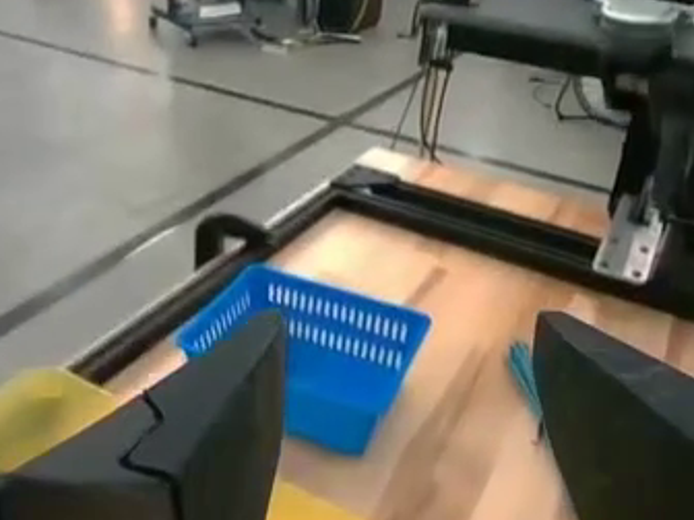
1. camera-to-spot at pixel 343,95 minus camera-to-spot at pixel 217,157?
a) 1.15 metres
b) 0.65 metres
b
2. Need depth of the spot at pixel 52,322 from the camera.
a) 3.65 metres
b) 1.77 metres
b
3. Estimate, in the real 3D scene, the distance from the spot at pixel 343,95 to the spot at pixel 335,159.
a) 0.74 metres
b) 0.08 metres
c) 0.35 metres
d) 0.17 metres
a
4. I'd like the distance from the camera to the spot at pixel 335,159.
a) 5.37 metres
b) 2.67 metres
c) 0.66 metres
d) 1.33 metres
b
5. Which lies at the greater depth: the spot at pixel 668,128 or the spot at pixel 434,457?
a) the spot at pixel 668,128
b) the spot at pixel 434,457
b
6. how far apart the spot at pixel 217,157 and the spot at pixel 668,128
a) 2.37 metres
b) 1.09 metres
a
